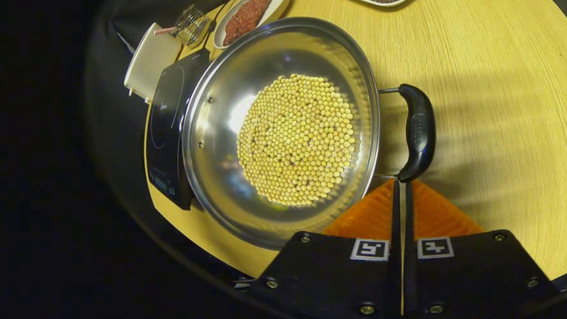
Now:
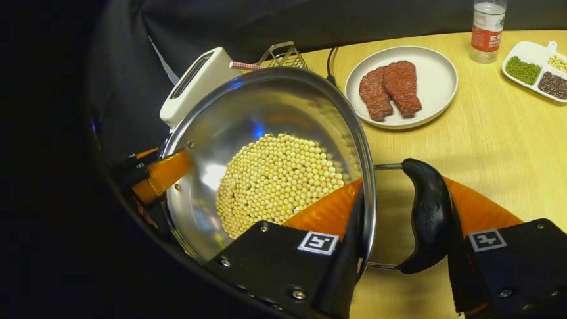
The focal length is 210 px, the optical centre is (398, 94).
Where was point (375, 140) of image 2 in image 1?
hidden
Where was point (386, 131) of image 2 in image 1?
hidden
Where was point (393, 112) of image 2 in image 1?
hidden
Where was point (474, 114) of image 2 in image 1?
hidden
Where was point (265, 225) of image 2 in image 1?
on the gripper
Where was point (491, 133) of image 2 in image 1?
hidden
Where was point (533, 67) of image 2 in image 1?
out of view
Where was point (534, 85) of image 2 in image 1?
out of view
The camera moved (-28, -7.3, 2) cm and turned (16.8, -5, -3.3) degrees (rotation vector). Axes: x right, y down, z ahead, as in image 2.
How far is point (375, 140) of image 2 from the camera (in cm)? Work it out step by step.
Match in image 1: hidden, so can't triangulate
Estimated depth: about 33.8 cm
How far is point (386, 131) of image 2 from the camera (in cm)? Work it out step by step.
Match in image 1: hidden, so can't triangulate
Estimated depth: about 34.7 cm
